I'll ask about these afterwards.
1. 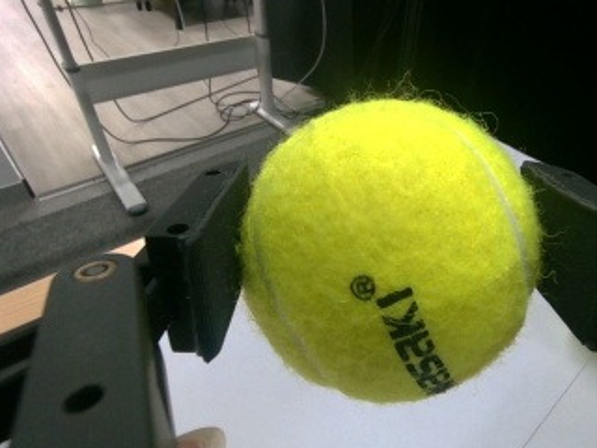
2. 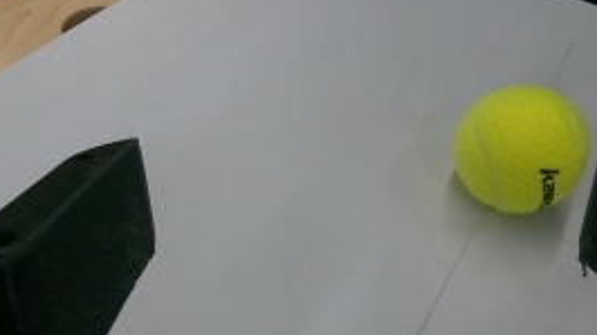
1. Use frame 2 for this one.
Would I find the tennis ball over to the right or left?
right
